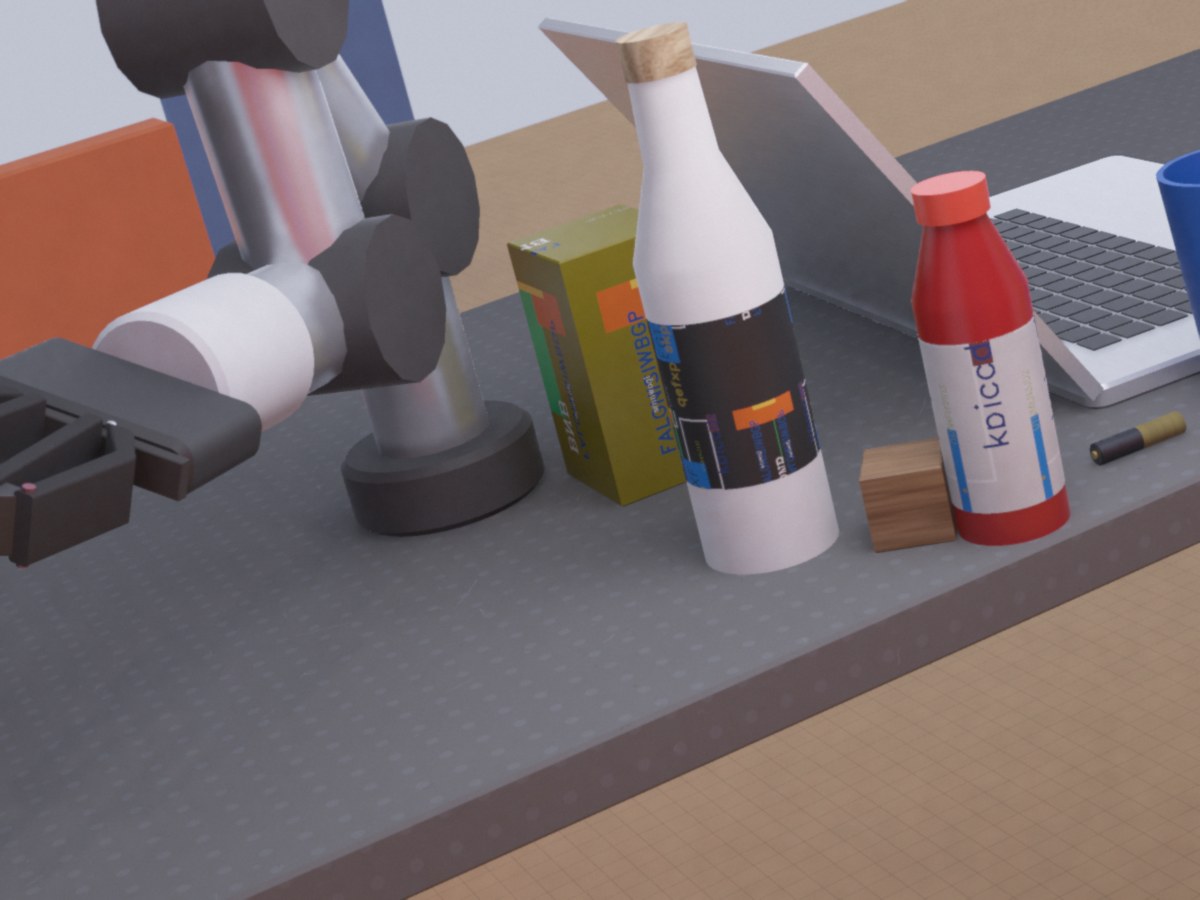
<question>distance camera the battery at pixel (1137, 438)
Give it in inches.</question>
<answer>37.8</answer>
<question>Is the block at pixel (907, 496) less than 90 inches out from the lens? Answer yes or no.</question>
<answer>yes</answer>
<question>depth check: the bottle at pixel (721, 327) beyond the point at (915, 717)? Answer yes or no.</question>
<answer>no</answer>
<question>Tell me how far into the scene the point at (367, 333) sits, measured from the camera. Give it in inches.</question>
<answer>38.0</answer>
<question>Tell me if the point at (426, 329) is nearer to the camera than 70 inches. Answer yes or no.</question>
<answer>yes</answer>
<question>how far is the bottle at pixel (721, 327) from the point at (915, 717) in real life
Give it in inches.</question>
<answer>54.3</answer>
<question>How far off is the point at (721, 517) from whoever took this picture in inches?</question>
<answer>36.9</answer>
